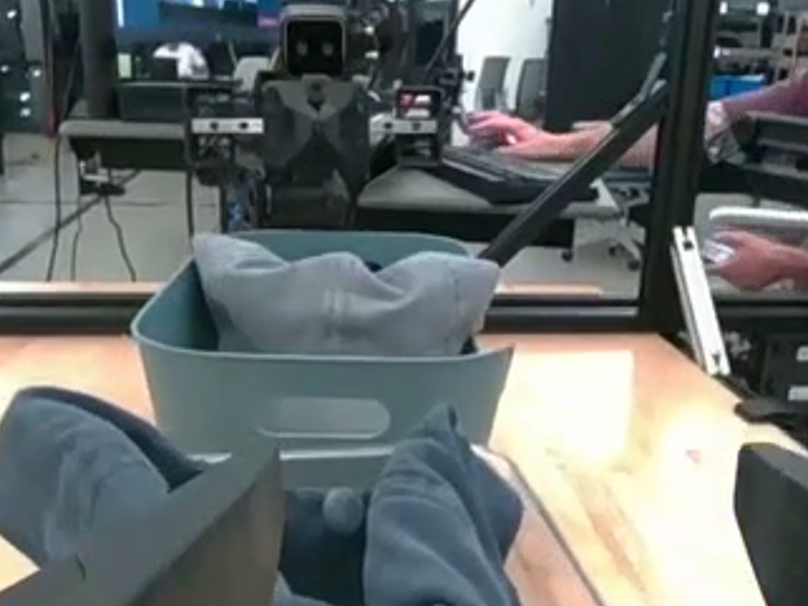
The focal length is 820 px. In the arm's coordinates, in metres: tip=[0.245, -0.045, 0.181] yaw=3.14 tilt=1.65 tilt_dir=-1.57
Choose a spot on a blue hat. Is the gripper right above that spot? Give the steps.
Blue hat: at (396, 559)
Spot straight below the gripper: below the image
Offset right in the image ~ -0.015 m
Offset up in the image ~ 0.109 m
Image right, in the arm's axes = (cos(yaw), sin(yaw)) = (cos(3.14), sin(3.14)) = (-1.000, 0.002)
Image up, in the arm's axes = (-sin(yaw), cos(yaw)) = (-0.002, -1.000)
Move = offset right * image right + offset up * image up = -0.015 * (-1.000, 0.002) + 0.109 * (-0.002, -1.000) = (0.015, -0.109) m
Goal = tip + move = (0.245, -0.045) + (0.015, -0.109) = (0.260, -0.154) m
Length of the move = sqrt(0.015**2 + (-0.109)**2) = 0.110 m
Lined up (within 0.02 m)? 0.110 >= 0.02, so no
